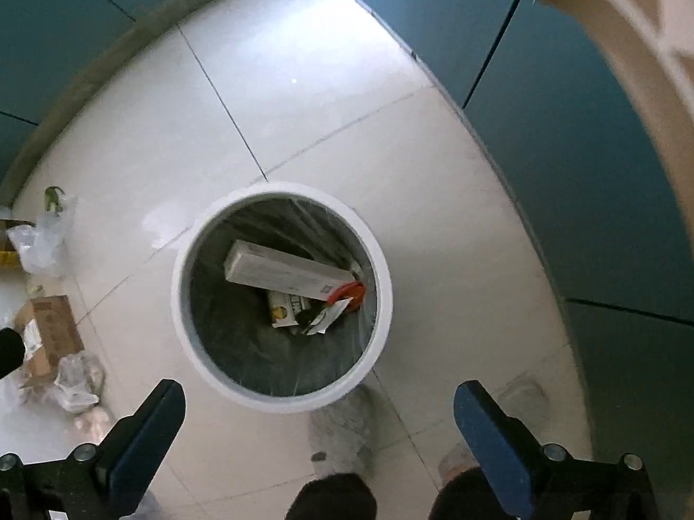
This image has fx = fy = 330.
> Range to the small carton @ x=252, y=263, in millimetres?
The small carton @ x=252, y=263 has a depth from the camera of 383 millimeters.
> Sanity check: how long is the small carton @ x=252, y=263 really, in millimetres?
Judging from the image, the small carton @ x=252, y=263 is about 152 millimeters long.
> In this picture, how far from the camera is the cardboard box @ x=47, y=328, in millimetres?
The cardboard box @ x=47, y=328 lies at roughly 589 millimeters from the camera.
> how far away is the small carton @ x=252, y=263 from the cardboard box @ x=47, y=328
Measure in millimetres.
From the cardboard box @ x=47, y=328 to the small carton @ x=252, y=263 it is 637 millimeters.
